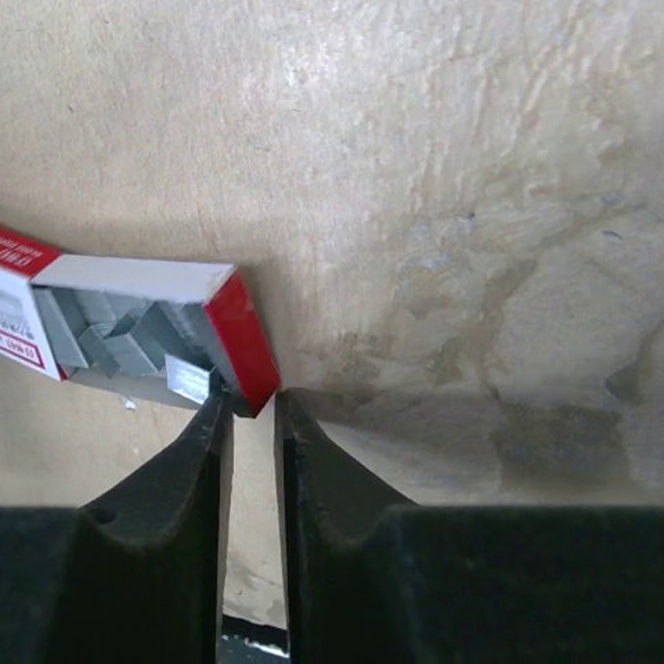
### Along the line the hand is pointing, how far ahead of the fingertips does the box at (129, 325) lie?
1.6 cm

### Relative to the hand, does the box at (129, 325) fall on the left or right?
left

